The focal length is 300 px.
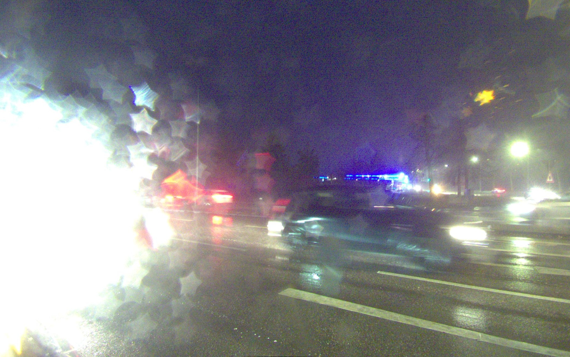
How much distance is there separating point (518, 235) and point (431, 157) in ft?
76.6

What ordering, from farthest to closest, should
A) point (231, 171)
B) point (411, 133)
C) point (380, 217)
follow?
point (231, 171) > point (411, 133) > point (380, 217)

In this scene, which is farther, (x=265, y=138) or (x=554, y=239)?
(x=265, y=138)

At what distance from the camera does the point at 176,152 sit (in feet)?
171

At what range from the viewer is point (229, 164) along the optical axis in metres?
51.3

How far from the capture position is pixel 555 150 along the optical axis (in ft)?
213

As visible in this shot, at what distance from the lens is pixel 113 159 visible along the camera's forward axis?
186 feet

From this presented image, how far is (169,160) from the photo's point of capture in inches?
2130

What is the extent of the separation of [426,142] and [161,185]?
37.9m

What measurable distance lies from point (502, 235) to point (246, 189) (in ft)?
94.5

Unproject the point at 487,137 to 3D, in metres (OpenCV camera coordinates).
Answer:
(23.54, -4.43, 33.73)

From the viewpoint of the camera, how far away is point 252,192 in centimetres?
3713

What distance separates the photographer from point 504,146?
110ft

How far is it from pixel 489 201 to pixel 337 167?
48.6 feet

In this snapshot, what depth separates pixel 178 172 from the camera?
56.4 metres

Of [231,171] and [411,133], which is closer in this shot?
[411,133]

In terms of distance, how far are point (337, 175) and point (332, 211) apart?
26.7 meters

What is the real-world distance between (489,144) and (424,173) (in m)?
10.1

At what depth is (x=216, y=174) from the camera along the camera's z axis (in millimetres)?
49158

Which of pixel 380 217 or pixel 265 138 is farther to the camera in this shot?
pixel 265 138

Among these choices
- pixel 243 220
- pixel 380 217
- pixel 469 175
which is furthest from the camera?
pixel 469 175

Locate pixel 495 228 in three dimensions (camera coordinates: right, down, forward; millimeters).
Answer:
(6889, 1566, 9482)

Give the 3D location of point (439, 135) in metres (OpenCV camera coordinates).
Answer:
(14.63, -3.76, 27.26)
